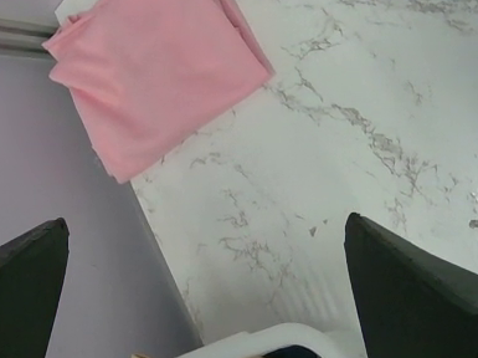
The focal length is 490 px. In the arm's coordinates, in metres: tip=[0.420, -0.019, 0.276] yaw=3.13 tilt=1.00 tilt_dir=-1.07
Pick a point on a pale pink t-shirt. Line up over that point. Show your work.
Pale pink t-shirt: at (153, 41)
Going straight down, the gripper lands at: (428, 175)
Error right in the picture ~ -0.240 m
Error up in the picture ~ 0.121 m
Picture right, in the arm's axes = (cos(yaw), sin(yaw)) = (cos(3.13), sin(3.13)) = (-1.000, 0.012)
Picture up, in the arm's axes = (-sin(yaw), cos(yaw)) = (-0.012, -1.000)
Move = error right * picture right + error up * picture up = -0.240 * (-1.000, 0.012) + 0.121 * (-0.012, -1.000) = (0.239, -0.124) m
New position = tip + move = (0.420, -0.019) + (0.239, -0.124) = (0.659, -0.143) m
Length of the move = sqrt(0.239**2 + (-0.124)**2) = 0.269 m
Lined up to begin with (within 0.02 m)? 0.269 >= 0.02, so no
